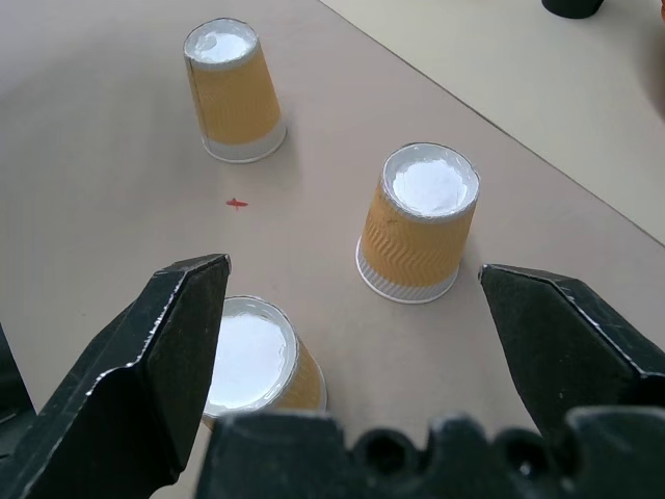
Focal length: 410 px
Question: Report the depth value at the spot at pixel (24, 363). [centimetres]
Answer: 25.8 cm

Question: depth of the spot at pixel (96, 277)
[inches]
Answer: 11.3 in

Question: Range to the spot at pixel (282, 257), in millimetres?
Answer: 292 mm

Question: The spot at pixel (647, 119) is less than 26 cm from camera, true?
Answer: No

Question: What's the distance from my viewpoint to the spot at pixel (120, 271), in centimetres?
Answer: 29.0 cm

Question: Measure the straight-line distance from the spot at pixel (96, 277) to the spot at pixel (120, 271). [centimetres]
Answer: 1.7 cm

